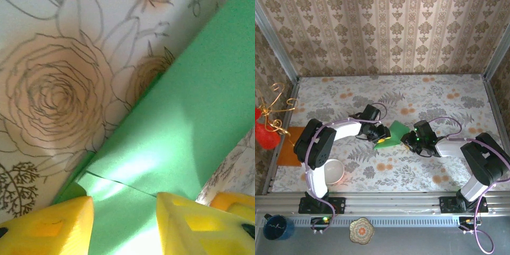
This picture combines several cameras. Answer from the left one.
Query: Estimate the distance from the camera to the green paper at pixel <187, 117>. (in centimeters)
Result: 10.9 cm
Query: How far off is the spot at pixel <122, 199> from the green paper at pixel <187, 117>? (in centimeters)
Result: 5.4 cm
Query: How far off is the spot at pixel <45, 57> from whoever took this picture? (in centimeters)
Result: 6.1 cm
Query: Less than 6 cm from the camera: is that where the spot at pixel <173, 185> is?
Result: no
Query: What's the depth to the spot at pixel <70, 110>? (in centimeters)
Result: 7.2 cm
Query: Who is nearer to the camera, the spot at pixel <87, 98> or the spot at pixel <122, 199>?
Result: the spot at pixel <87, 98>
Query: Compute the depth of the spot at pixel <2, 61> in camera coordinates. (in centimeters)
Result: 5.5 cm
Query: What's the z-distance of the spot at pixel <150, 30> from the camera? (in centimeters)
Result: 8.0 cm
